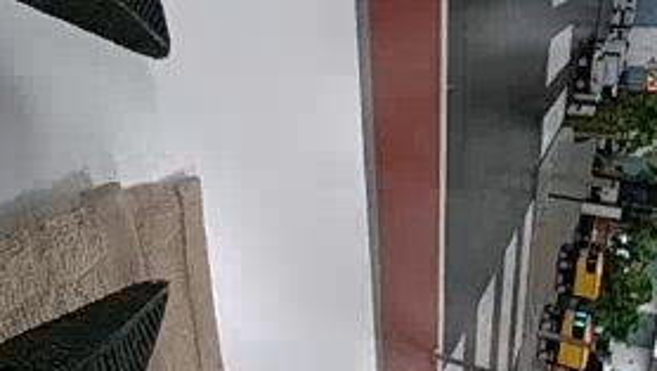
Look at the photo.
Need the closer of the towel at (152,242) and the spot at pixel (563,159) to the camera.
towel at (152,242)
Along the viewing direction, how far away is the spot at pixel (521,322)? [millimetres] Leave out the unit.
6320
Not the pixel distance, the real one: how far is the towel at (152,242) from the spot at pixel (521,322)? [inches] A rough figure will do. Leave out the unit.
267
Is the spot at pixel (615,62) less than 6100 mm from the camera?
No
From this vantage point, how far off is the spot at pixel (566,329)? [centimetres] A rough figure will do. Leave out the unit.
697
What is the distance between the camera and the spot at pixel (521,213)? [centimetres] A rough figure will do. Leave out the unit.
557
